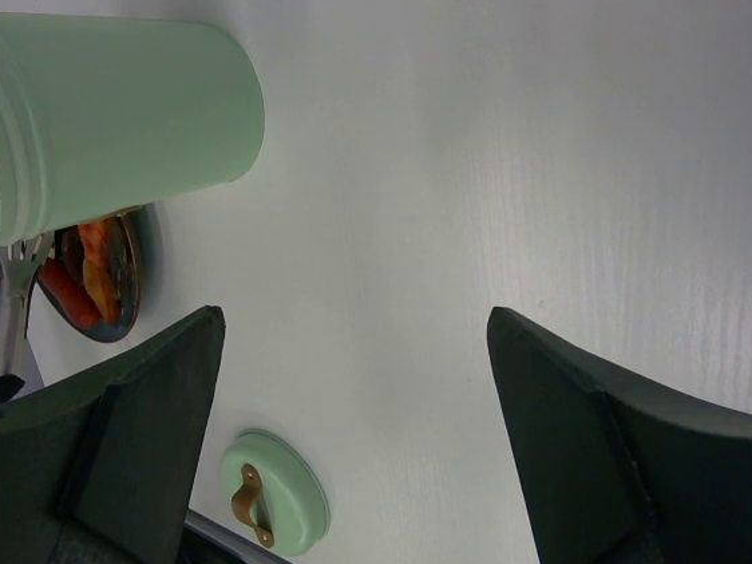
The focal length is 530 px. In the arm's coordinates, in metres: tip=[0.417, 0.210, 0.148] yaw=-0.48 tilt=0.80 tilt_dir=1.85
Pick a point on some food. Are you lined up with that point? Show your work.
Food: pixel (79, 308)
Going straight down, the gripper lands at: (519, 217)
Offset right in the picture ≈ -0.384 m
Offset up in the picture ≈ -0.135 m
Picture right, in the arm's axes = (cos(yaw), sin(yaw)) = (cos(-0.48), sin(-0.48)) = (0.887, -0.462)
Picture up, in the arm's axes = (-sin(yaw), cos(yaw)) = (0.462, 0.887)
Move = offset right × picture right + offset up × picture up = -0.384 × (0.887, -0.462) + (-0.135) × (0.462, 0.887) = (-0.403, 0.058) m
Goal = tip + move = (0.417, 0.210) + (-0.403, 0.058) = (0.014, 0.268) m
Length of the move = √((-0.403)² + 0.058²) = 0.407 m
Lined up (within 0.02 m)? 0.407 ≥ 0.02, so no
